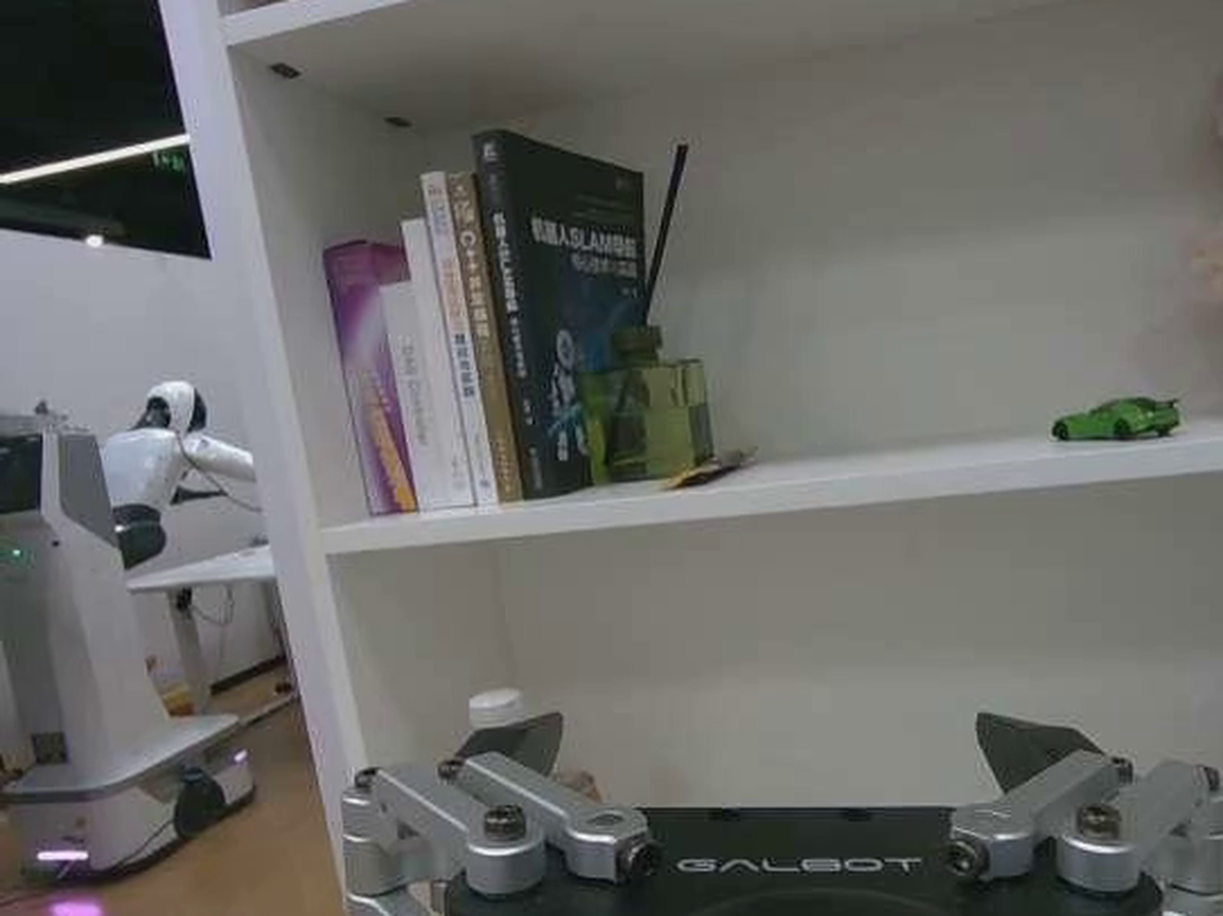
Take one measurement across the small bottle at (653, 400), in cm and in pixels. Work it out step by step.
Actual span ≈ 9.6 cm
Edges: (584, 410), (705, 394)
Apparent span = √((705 − 584)² + (410 − 394)²) = 122 px
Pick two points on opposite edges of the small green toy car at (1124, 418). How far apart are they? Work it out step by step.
Actual span ≈ 7.4 cm
Edges: (1056, 421), (1178, 416)
Apparent span = √((1178 − 1056)² + (421 − 416)²) = 122 px
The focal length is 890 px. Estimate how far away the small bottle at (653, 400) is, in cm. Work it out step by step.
Distance from the camera = focal length × actual span ÷ apparent span = 890 × 9.6 ÷ 122 = 70.0 cm
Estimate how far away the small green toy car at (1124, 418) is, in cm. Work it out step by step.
Distance from the camera = focal length × actual span ÷ apparent span = 890 × 7.4 ÷ 122 = 54.0 cm
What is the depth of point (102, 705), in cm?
253.3
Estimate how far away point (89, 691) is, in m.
2.51
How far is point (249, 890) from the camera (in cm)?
239.2
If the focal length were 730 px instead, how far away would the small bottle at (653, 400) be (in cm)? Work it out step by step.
Distance from the camera = focal length × actual span ÷ apparent span = 730 × 9.6 ÷ 122 = 57.4 cm
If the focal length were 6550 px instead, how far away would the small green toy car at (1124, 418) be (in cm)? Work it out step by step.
Distance from the camera = focal length × actual span ÷ apparent span = 6550 × 7.4 ÷ 122 = 397.3 cm
